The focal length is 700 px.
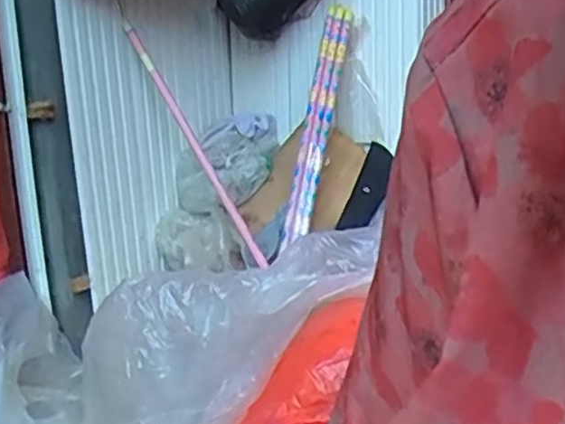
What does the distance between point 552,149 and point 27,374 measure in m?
1.168

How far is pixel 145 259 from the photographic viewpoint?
141.2 cm

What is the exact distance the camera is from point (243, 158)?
4.696ft

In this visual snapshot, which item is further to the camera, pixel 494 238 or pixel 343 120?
pixel 343 120

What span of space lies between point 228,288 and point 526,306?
875mm

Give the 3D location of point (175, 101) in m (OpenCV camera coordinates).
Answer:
(-0.208, -0.217, 1.418)

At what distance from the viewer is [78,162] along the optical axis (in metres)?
1.252

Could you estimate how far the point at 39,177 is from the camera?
124.3 cm

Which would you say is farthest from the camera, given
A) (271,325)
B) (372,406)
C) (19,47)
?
(19,47)

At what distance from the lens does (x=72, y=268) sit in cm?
130.0

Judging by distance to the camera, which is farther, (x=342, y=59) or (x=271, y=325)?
(x=342, y=59)

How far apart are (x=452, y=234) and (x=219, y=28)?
1.345m

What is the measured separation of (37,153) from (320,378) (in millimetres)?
649

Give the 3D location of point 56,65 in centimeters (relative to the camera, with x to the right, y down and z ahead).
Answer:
(-35.7, -23.3, 116.4)

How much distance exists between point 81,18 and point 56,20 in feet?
0.239

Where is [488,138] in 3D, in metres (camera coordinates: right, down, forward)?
(0.059, -0.021, 0.197)

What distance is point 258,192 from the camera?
1411 mm

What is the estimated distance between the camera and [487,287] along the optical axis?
0.533 ft

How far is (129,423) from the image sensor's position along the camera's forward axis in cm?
105.0

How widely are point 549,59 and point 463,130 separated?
40 mm

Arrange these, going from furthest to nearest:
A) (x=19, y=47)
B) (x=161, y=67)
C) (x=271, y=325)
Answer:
(x=161, y=67), (x=19, y=47), (x=271, y=325)

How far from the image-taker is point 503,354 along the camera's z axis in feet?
0.541

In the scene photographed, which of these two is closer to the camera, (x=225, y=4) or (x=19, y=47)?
(x=19, y=47)
